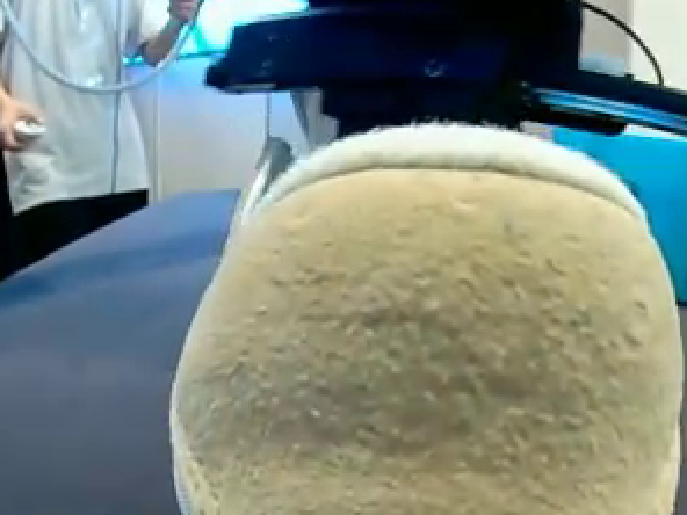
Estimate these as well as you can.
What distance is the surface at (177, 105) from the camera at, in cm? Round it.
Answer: 185 cm.
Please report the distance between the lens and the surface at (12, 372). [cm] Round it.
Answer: 25 cm.
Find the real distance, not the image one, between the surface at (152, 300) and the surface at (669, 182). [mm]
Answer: 438 mm.
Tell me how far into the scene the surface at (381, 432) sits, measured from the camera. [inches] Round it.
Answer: 2 in.
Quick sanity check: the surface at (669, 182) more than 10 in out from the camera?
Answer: Yes.
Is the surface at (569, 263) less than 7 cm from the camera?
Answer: Yes.
